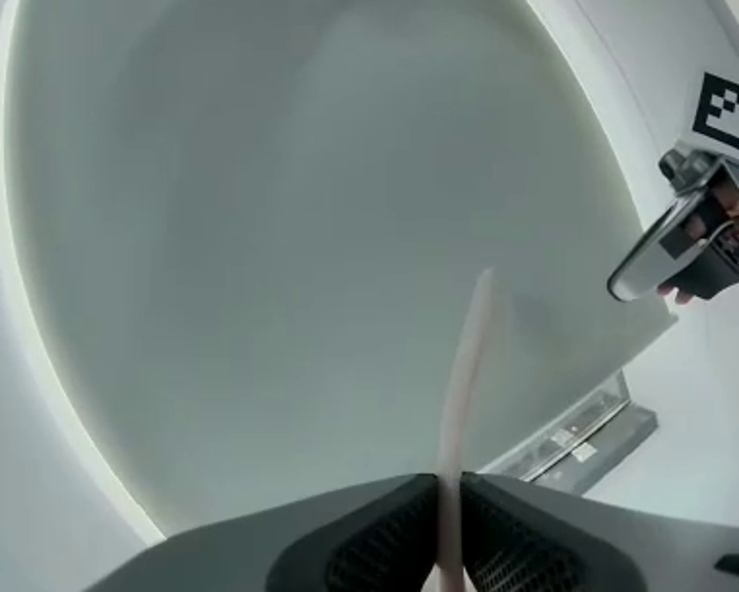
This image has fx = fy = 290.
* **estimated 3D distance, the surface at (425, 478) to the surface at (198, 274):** 29.0 cm
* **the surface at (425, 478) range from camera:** 9.3 cm
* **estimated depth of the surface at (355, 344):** 30.1 cm
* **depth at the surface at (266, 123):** 29.1 cm
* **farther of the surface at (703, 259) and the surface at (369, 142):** the surface at (369, 142)
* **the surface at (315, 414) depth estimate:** 30.3 cm
